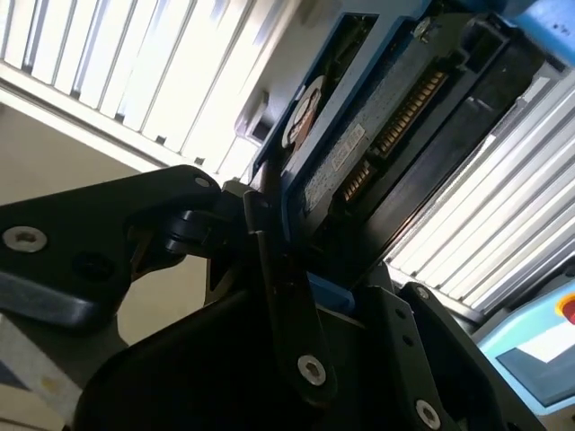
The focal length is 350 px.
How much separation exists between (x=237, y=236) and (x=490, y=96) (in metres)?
0.07

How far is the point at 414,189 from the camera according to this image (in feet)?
0.30

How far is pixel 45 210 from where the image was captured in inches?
2.75

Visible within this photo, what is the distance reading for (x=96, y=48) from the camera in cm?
29.2

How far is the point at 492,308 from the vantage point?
1.474 feet

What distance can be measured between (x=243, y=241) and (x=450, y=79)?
6.7 centimetres

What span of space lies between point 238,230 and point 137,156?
0.28m

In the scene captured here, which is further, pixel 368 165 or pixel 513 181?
pixel 513 181

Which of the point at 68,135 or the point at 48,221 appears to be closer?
the point at 48,221

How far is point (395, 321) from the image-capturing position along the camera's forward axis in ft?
0.29

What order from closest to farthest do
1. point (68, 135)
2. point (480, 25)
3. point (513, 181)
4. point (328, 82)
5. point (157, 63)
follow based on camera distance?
point (480, 25) → point (328, 82) → point (157, 63) → point (68, 135) → point (513, 181)

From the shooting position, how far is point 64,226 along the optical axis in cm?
6.9

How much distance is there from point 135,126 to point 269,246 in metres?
0.29

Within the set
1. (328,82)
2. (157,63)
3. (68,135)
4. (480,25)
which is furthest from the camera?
(68,135)

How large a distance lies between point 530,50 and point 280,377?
0.09 metres

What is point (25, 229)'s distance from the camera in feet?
0.21

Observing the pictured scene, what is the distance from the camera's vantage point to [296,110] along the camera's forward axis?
0.555ft

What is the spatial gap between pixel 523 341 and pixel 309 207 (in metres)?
0.44

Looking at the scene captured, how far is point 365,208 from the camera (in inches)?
3.87

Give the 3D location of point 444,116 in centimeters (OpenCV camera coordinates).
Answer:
(3.8, -2.5, 8.5)

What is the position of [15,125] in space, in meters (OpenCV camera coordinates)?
(-0.260, -0.089, 0.335)

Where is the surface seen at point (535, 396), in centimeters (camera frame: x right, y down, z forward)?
(34.3, 24.7, 48.7)
